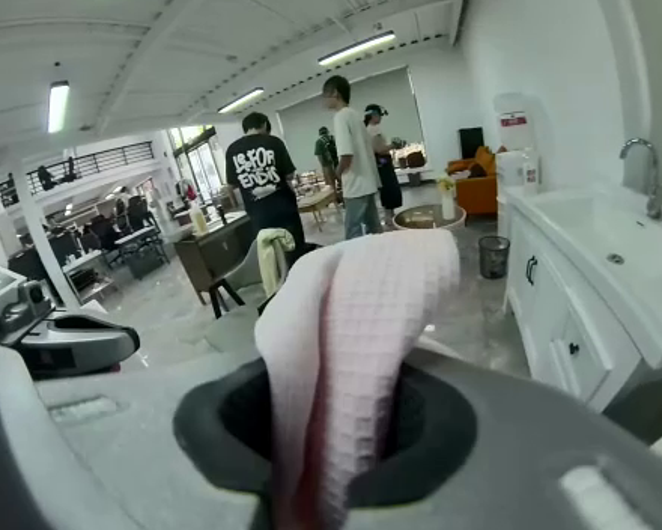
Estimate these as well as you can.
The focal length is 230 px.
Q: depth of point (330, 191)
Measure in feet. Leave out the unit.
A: 13.3
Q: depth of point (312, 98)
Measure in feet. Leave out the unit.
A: 15.1
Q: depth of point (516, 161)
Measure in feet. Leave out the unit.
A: 4.7
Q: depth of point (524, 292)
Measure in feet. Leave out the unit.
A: 3.1
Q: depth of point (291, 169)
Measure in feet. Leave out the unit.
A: 5.2
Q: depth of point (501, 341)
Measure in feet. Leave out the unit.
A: 3.8
